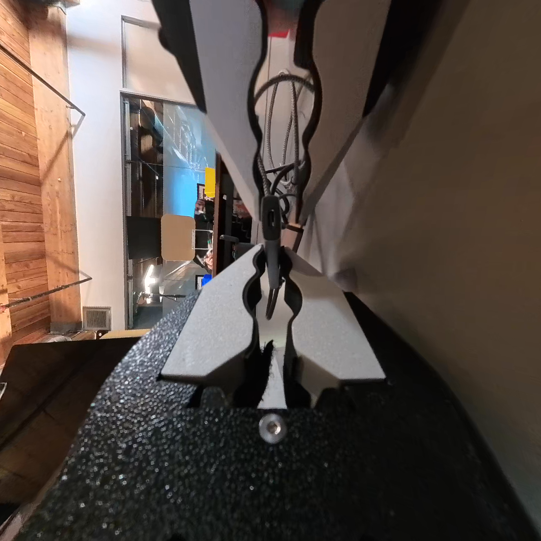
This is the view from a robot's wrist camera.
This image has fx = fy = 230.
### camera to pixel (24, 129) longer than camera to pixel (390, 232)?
Yes

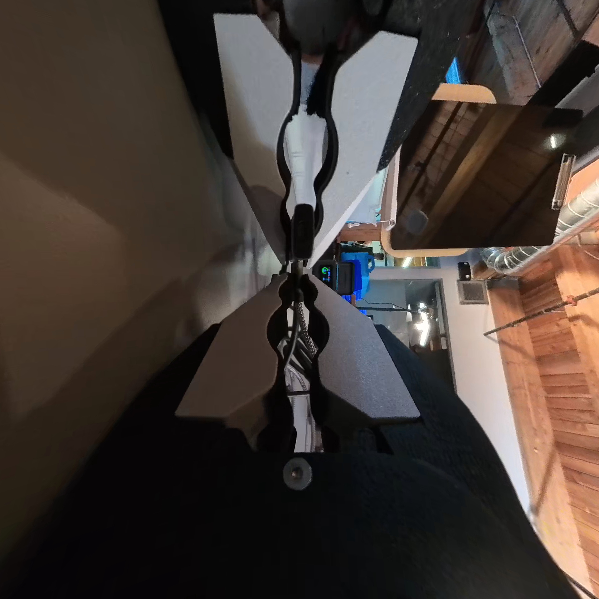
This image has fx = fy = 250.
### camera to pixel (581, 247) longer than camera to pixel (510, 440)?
No

